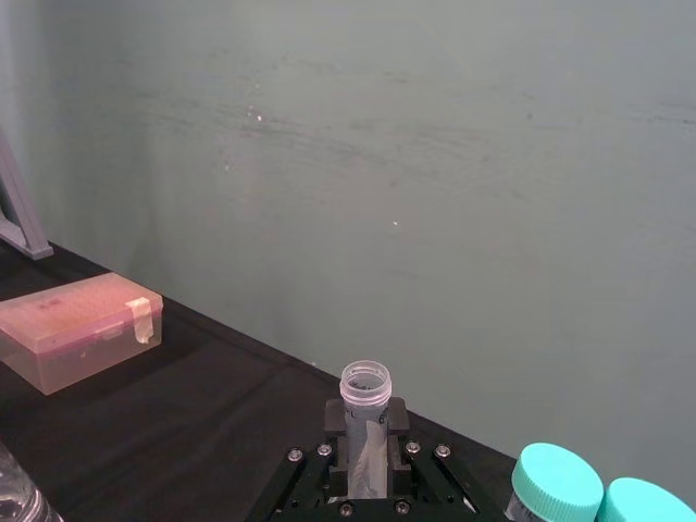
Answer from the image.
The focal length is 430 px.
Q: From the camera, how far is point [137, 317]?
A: 396 millimeters
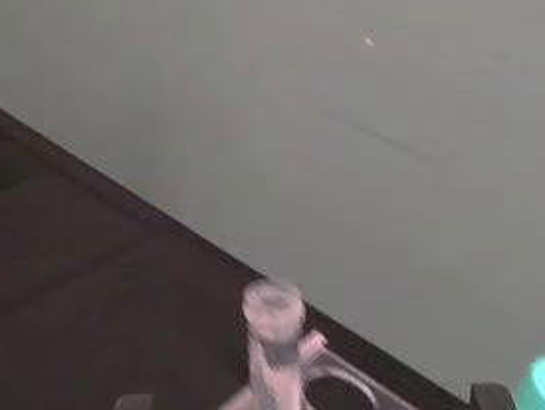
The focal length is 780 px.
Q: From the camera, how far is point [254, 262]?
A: 939 millimeters
